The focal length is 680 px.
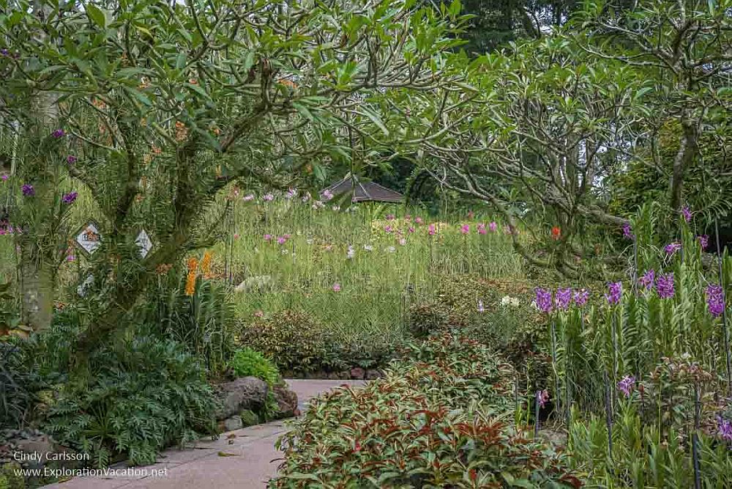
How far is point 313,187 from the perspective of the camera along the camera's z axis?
3189 millimetres

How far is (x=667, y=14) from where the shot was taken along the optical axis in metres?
4.25

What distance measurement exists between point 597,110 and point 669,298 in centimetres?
254

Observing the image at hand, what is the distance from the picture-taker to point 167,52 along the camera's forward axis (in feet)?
8.71

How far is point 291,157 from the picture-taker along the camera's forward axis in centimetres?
288

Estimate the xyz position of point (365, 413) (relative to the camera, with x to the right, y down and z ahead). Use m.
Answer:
(0.00, 0.69, 2.79)

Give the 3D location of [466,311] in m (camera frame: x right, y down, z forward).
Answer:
(1.01, 0.67, 6.84)

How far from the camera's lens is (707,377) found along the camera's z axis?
96.0 inches

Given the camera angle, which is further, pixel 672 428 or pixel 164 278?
pixel 164 278

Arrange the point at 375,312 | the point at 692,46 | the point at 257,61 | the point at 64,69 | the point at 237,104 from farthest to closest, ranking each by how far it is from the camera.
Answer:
the point at 375,312
the point at 692,46
the point at 237,104
the point at 257,61
the point at 64,69

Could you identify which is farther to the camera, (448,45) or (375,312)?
(375,312)

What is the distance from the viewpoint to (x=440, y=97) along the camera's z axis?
371 cm

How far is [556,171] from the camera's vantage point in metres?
5.23

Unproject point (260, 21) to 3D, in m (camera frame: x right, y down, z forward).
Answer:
(-0.42, -0.89, 2.74)

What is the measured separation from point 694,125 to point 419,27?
110 inches

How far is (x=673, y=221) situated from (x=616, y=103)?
1474mm

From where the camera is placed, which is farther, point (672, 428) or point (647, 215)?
point (647, 215)

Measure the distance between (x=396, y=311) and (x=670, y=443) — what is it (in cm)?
546

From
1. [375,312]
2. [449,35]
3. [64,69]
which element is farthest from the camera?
[449,35]

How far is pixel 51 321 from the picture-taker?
431cm

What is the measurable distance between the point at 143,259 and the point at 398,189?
18.5m

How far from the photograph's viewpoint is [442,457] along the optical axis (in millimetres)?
2098

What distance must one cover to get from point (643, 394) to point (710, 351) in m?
0.74
